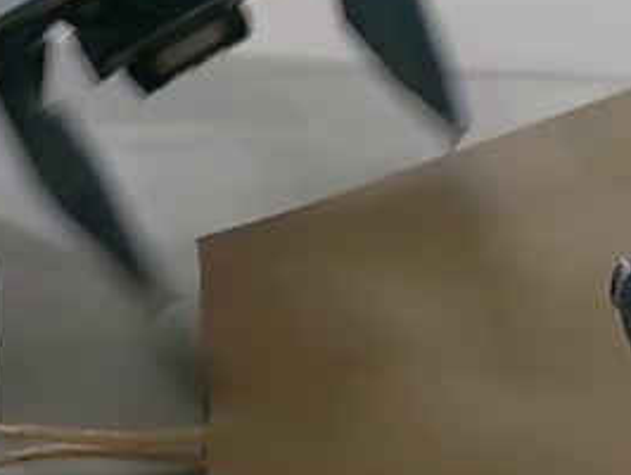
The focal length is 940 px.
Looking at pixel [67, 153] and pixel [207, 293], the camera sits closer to pixel [67, 153].
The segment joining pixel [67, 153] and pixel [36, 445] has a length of 2.9 inches.
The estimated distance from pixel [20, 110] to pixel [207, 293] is 3.0 inches.
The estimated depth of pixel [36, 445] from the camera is 9.2 inches.
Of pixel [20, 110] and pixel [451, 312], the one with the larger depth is pixel [451, 312].
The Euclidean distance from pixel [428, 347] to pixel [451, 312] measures 0.5 inches.
